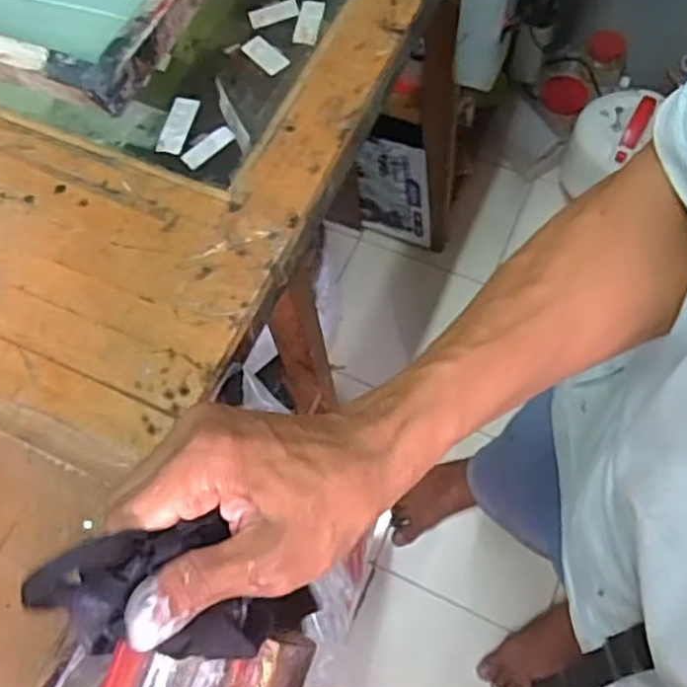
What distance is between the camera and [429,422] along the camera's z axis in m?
0.323

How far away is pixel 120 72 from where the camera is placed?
639 mm

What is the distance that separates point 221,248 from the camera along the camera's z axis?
656 millimetres

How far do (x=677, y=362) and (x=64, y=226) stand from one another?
54.5cm

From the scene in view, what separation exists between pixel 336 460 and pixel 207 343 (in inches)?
13.62

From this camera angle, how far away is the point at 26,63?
65.8cm

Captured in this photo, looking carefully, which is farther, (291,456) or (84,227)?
(84,227)

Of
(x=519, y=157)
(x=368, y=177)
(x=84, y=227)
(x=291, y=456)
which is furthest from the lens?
(x=519, y=157)

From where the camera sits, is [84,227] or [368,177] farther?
[368,177]

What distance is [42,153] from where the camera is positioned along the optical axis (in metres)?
0.704

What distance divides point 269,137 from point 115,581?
1.708 ft

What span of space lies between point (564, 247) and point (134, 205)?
1.495 ft

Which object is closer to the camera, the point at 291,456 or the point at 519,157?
the point at 291,456

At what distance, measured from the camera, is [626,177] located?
0.373 m

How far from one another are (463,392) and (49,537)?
37.9 cm

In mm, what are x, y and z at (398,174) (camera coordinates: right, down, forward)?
(100, -321, 1304)

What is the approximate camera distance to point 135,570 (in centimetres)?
27.9

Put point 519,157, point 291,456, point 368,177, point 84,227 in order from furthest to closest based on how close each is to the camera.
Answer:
point 519,157 → point 368,177 → point 84,227 → point 291,456

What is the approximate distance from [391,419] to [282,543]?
0.073 meters

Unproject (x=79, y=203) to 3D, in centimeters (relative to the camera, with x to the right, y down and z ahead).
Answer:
(-25.5, -13.9, 68.0)

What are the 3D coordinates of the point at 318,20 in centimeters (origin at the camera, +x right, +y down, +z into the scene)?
(-2.8, -36.0, 76.0)

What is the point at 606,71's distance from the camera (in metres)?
1.563

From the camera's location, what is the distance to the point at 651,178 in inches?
14.43
